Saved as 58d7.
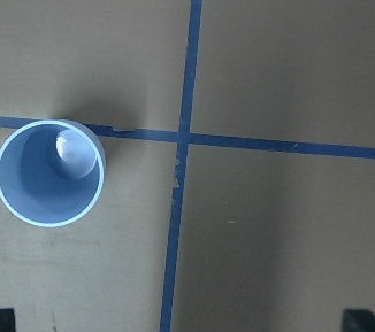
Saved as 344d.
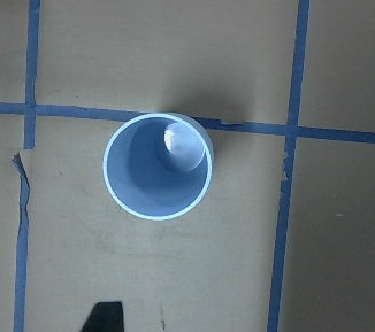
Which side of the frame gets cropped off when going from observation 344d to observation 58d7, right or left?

left

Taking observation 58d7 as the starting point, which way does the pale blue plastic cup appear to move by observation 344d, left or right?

right

